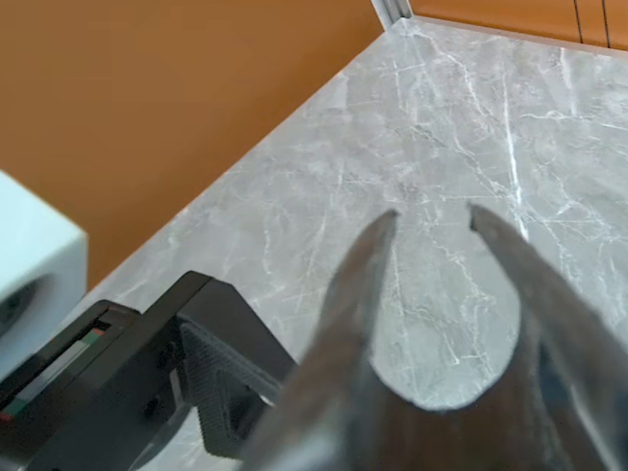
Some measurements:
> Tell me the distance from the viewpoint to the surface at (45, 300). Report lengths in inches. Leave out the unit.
4.6
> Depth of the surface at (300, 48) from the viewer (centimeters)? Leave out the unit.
75.1
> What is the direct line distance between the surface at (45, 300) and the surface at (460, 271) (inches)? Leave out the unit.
14.0
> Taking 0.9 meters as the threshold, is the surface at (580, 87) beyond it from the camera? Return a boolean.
False
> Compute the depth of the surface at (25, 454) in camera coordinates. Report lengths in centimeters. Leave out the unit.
15.4
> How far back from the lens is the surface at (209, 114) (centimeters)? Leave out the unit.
72.4
